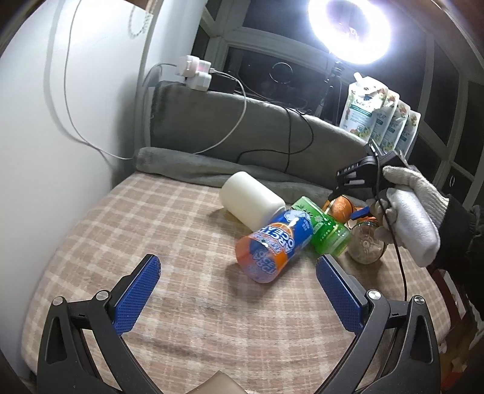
- What's the actual width across the white bottle at (242,195)? (Unit: millimeters)
- 68 mm.
- For the log: distance between the white bottle at (242,195) and the green bottle at (331,237)? (Unit: millimeters)
- 156 mm.
